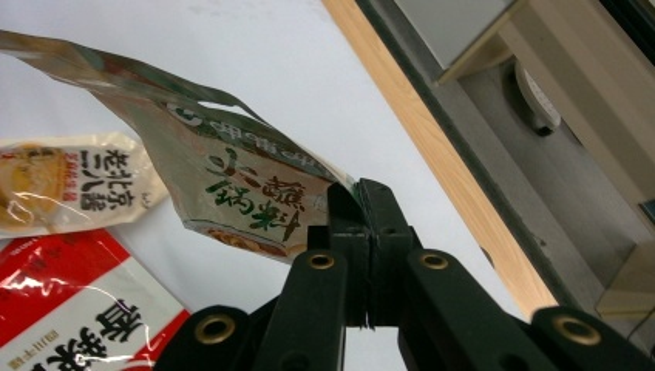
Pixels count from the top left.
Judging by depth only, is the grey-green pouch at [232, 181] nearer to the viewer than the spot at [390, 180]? Yes
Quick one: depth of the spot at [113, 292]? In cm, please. Approximately 24.0 centimeters.
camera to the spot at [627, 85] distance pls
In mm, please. Around 1012 millimeters.
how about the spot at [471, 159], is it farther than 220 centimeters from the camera No
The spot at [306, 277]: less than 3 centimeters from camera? No
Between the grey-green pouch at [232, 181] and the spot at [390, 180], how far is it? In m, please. About 0.287 meters apart.
